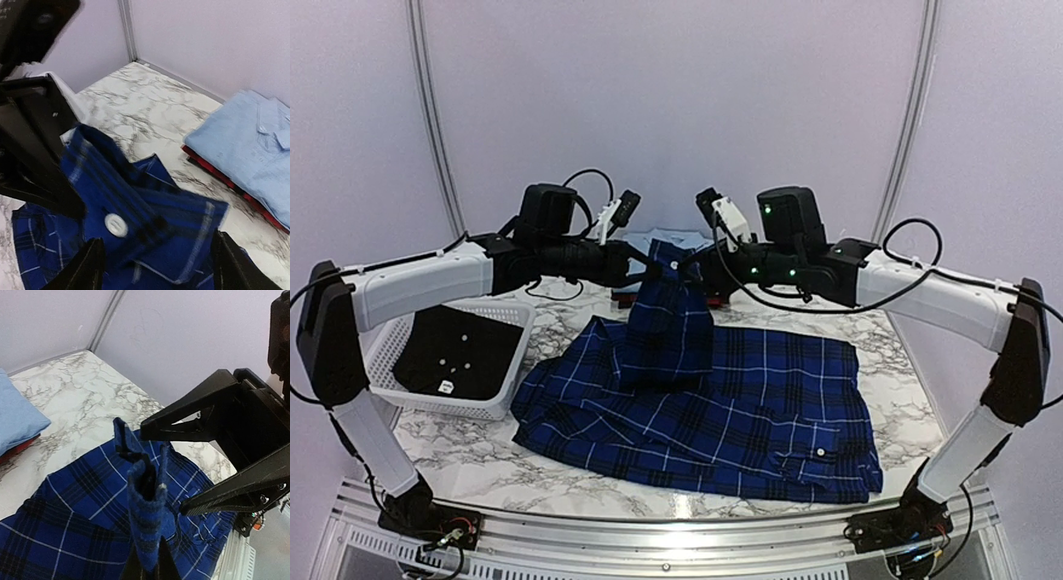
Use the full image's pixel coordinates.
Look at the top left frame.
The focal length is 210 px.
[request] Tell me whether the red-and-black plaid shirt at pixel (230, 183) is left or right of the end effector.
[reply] right
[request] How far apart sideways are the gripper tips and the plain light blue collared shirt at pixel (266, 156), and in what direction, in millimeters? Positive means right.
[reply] +202
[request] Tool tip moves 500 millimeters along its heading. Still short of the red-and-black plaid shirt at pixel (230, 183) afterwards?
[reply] No.
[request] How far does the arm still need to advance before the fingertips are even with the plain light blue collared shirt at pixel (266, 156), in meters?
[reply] 0.224
